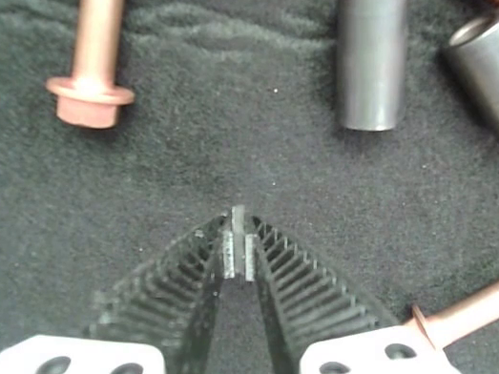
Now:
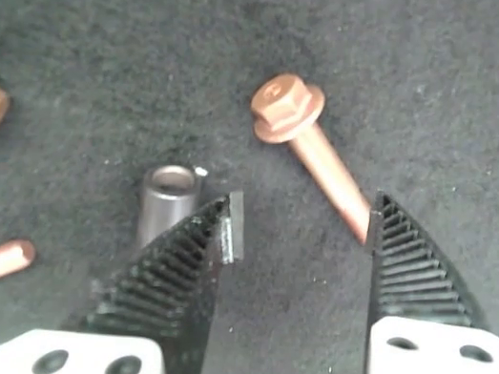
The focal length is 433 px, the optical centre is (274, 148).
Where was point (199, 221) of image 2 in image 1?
on the gripper
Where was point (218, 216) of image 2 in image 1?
on the gripper
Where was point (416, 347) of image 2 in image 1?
on the gripper
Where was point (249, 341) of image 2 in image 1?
out of view
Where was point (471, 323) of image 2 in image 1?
on the gripper
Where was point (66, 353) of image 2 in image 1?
on the gripper
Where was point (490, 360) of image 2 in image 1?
on the gripper
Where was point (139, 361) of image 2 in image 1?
on the gripper
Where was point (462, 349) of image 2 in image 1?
on the gripper
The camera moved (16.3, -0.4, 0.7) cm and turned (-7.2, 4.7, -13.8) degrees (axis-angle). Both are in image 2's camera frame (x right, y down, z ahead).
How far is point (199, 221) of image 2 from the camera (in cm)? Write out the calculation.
In image 1: it moves with the camera, so can't triangulate
Estimated depth ~ 11.1 cm
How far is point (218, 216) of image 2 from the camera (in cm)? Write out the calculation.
In image 1: it moves with the camera, so can't triangulate
Estimated depth ~ 11.4 cm
